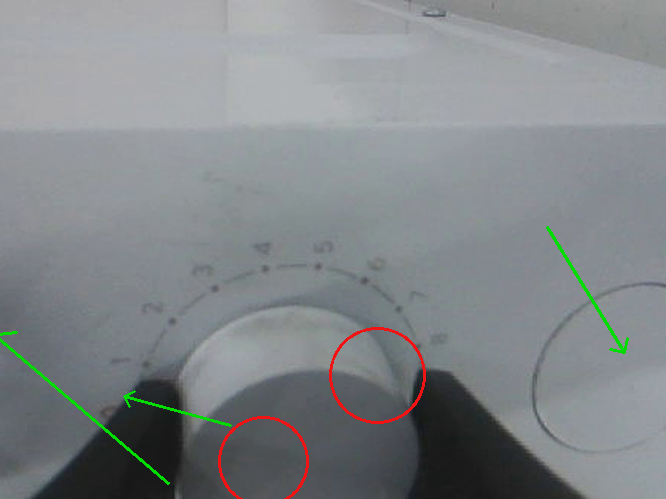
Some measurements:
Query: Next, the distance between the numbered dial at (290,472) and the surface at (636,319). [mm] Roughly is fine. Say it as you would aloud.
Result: sixty-five millimetres
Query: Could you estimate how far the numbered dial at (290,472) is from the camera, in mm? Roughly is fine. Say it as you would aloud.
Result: one hundred eight millimetres
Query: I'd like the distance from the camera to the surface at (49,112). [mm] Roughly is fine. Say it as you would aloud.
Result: one hundred seven millimetres
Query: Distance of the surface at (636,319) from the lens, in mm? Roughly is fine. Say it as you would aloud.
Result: one hundred thirty-two millimetres
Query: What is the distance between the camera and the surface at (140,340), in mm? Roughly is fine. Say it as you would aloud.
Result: one hundred thirteen millimetres
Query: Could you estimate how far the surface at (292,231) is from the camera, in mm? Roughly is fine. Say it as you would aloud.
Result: one hundred eleven millimetres
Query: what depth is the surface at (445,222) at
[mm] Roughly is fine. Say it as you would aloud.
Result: one hundred sixteen millimetres
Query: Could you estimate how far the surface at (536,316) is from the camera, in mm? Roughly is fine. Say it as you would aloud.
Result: one hundred twenty-seven millimetres
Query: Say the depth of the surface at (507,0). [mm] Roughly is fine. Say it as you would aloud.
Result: two hundred seventy-seven millimetres
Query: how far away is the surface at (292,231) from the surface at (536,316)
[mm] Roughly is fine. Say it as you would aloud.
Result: forty-four millimetres
